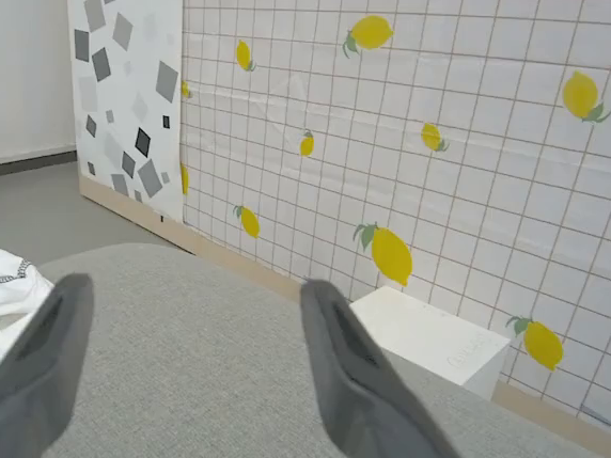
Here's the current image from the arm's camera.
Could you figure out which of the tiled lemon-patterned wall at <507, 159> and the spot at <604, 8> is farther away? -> tiled lemon-patterned wall at <507, 159>
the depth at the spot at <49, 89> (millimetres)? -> 1877
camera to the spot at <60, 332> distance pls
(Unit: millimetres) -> 87
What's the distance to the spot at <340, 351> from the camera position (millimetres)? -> 91
